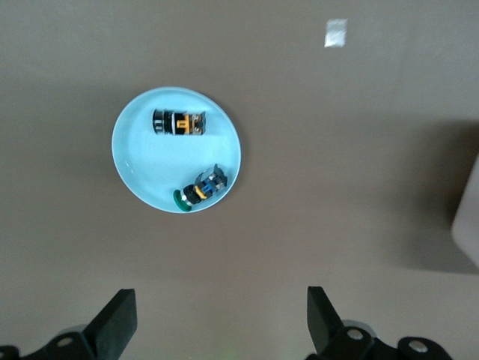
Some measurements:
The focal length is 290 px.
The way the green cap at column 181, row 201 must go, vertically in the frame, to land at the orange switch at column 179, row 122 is up.
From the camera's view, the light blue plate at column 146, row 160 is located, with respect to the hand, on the left.
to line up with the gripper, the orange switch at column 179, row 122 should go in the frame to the right.
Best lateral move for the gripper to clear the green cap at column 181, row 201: right.
